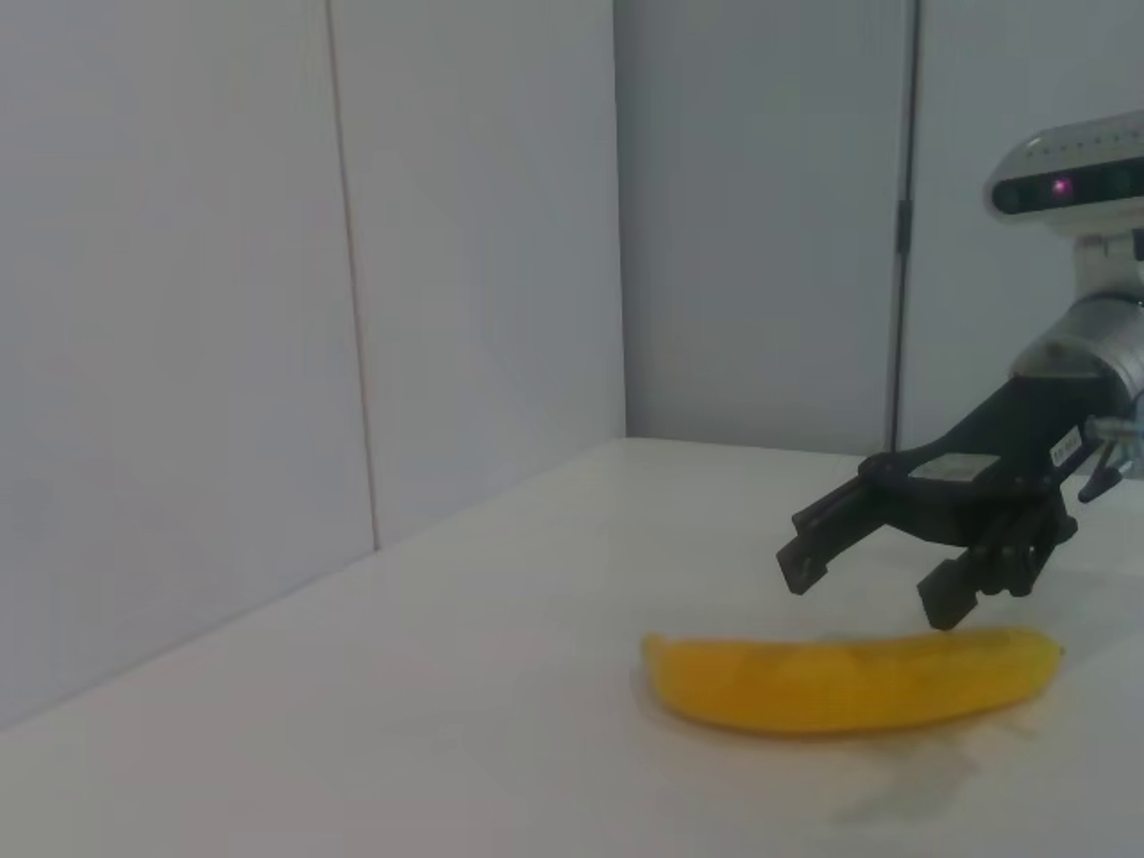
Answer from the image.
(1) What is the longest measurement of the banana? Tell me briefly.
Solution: Probably 178 millimeters.
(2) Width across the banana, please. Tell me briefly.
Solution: Approximately 40 millimeters.
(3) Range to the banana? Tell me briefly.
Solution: Roughly 467 millimeters.
